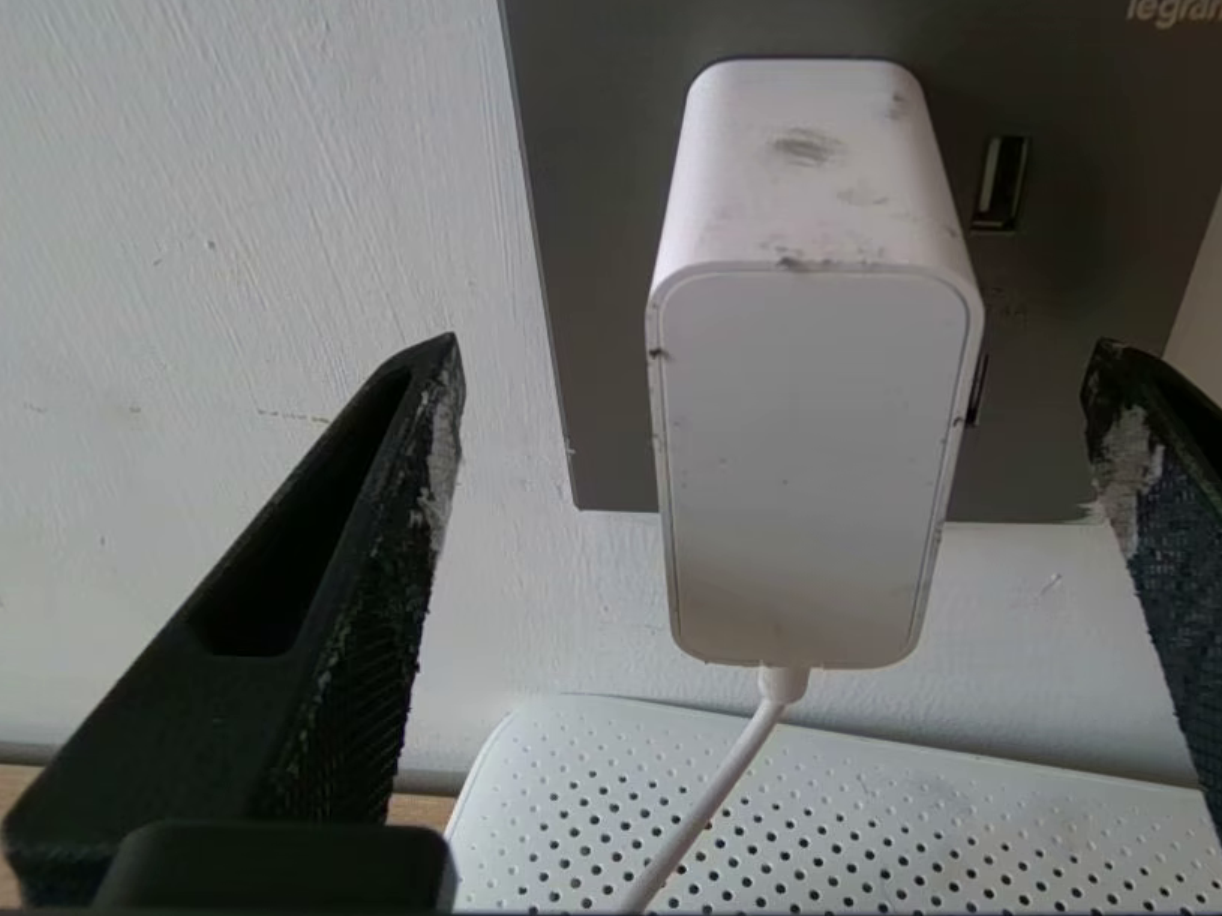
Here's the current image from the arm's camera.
Q1. Ignore everything else; how wide is the white adapter (millimetres)?
A1. Around 28 millimeters

Q2. I need the length of the white adapter. Answer in millimetres.
A2. Around 68 millimeters

Q3. At what distance from the camera does the router appear (millimetres)?
A3. Around 204 millimeters

Q4. I want to know how far the dark grey wall socket is from the camera. Answer in millimetres.
A4. Around 116 millimeters

